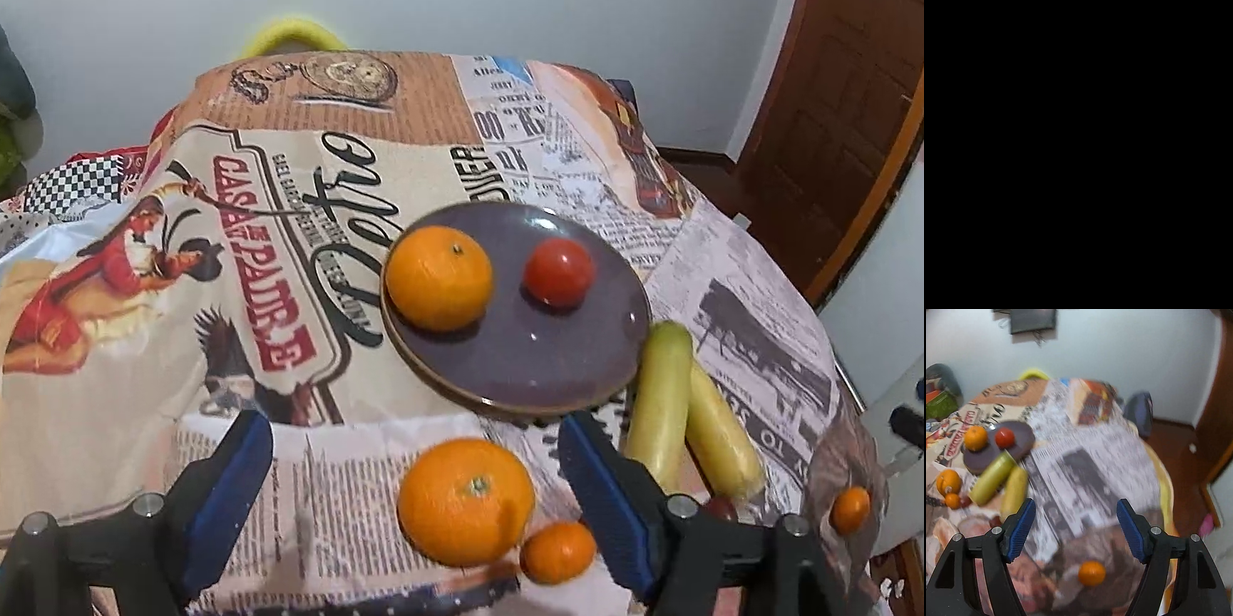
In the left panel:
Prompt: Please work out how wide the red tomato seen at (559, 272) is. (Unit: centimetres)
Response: ~4.8cm

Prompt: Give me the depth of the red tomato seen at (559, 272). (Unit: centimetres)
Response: ~28.1cm

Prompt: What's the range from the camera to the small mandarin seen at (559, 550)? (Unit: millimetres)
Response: ~170mm

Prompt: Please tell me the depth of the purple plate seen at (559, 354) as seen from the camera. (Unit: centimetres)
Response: ~27.9cm

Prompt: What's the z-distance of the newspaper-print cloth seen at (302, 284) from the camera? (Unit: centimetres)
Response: ~30.7cm

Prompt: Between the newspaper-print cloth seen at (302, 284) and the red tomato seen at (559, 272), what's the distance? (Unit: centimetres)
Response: ~17.8cm

